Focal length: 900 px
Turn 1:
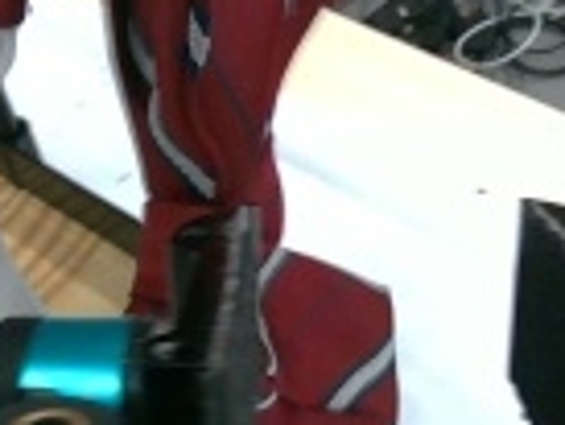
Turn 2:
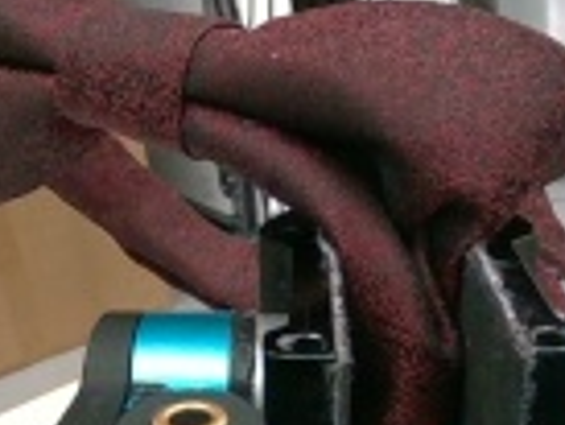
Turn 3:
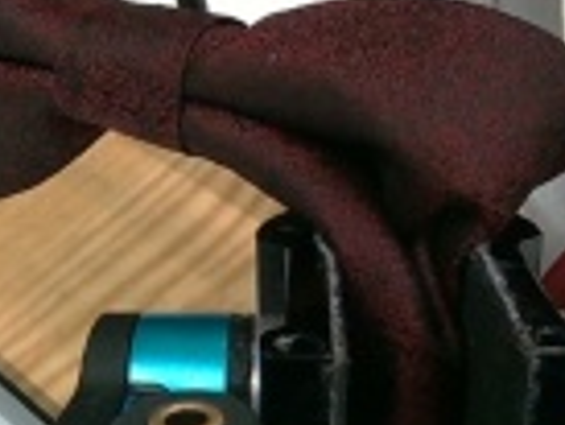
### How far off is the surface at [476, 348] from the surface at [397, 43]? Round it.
0.04 metres.

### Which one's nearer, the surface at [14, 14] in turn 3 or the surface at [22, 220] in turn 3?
The surface at [14, 14] in turn 3.

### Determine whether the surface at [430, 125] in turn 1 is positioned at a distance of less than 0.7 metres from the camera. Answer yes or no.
Yes.

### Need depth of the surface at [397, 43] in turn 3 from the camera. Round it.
0.10 metres.

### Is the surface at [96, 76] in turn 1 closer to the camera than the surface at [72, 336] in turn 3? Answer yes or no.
No.

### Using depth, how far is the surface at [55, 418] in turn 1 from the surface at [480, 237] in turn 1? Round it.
0.22 metres.

